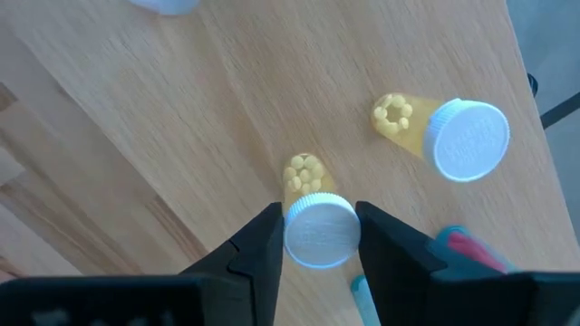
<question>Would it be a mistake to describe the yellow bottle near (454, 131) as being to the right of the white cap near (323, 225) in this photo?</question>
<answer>No</answer>
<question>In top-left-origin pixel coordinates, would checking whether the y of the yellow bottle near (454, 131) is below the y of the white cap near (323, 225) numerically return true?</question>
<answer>Yes</answer>
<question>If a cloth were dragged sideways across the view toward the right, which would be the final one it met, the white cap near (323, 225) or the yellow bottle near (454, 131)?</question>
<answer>The yellow bottle</answer>
